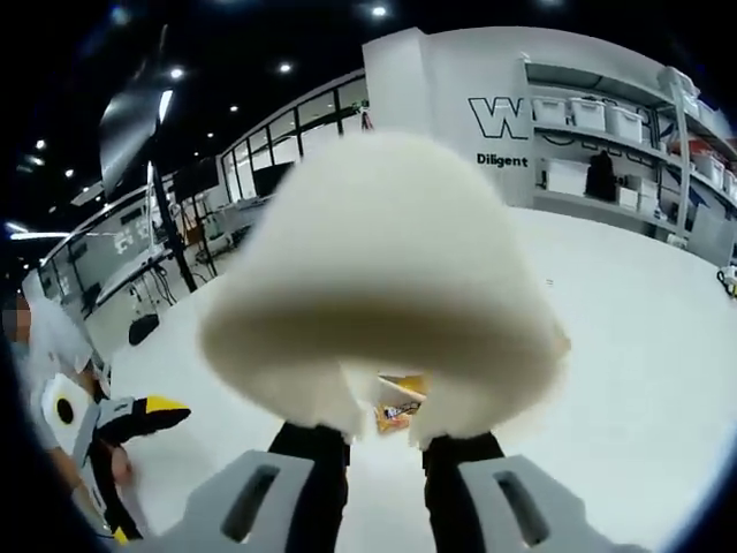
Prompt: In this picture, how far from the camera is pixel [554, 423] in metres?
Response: 0.14

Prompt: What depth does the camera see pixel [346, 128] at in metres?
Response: 2.92

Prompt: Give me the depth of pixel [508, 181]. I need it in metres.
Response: 1.99

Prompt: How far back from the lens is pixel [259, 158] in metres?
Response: 3.97

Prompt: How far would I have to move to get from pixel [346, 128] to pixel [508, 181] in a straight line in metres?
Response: 2.36

